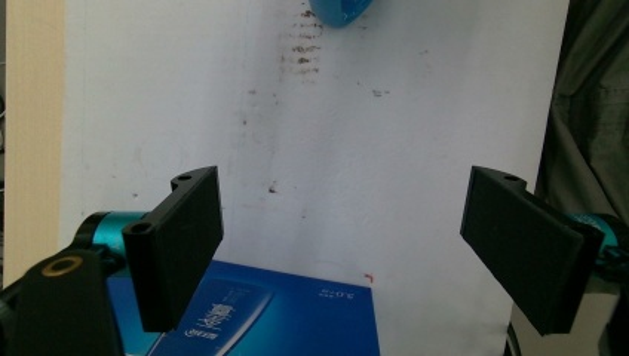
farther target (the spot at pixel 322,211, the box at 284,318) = spot at pixel 322,211
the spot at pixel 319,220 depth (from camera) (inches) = 13.0
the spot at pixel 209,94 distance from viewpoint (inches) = 13.1
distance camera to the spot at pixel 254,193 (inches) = 13.2
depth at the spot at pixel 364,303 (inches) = 11.6
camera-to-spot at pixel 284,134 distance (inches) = 12.9
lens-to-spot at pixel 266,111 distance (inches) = 12.9
